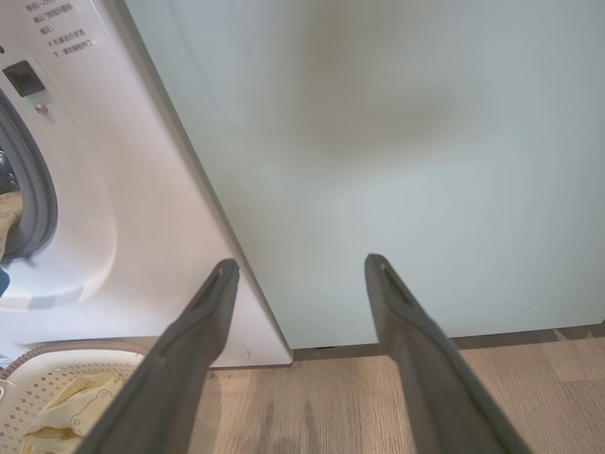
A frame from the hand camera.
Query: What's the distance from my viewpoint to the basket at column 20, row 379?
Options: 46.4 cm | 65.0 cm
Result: 46.4 cm
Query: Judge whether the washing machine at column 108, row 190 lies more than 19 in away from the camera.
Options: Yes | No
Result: No
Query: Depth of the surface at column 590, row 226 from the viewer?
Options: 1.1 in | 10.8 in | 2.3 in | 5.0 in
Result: 10.8 in
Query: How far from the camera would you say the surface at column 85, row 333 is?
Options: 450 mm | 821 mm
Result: 450 mm
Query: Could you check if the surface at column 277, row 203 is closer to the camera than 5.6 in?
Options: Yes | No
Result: No
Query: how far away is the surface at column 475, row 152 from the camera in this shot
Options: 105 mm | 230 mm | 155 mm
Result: 230 mm
